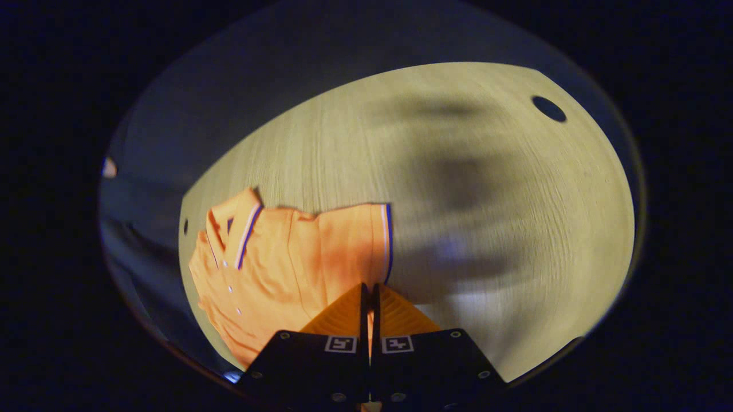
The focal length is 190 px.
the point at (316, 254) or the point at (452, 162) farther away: the point at (316, 254)
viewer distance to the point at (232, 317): 196 mm
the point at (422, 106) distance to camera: 165 mm
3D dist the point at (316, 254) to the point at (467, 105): 237 mm
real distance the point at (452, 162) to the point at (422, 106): 86 mm
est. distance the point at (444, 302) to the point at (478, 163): 132 mm
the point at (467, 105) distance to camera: 146 mm
